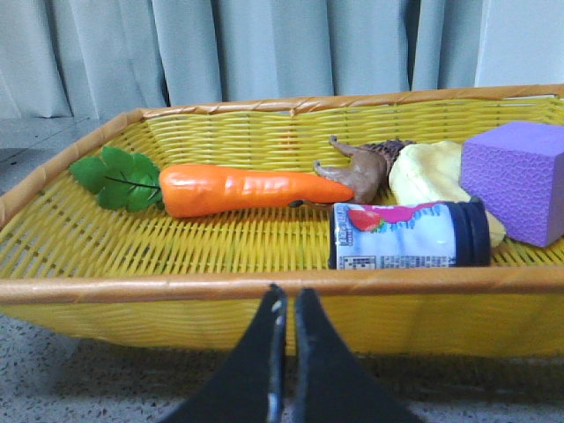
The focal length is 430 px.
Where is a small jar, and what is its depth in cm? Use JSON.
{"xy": [410, 233], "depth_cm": 22.9}
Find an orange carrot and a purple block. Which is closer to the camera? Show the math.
Orange carrot: pixel (248, 189), depth ≈ 31.0 cm
Purple block: pixel (515, 181), depth ≈ 27.4 cm
Comparison: 27.4 < 31.0
Closer: purple block
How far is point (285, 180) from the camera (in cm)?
31.0
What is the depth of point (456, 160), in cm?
32.6
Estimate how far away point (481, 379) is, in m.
0.198
